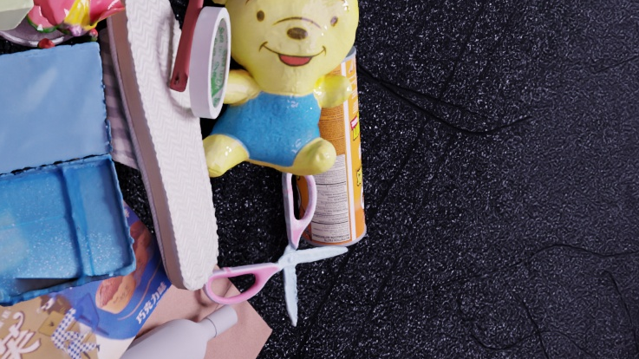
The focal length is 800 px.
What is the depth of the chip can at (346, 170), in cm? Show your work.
Opposite edges: (352, 49), (352, 244)
True size across the line of sight ≈ 21.2 cm
Size in pixels = 244 - 49 = 195 px
Distance = focal length × true size / size in pixels = 800 × 21.2 / 195 = 87.0 cm
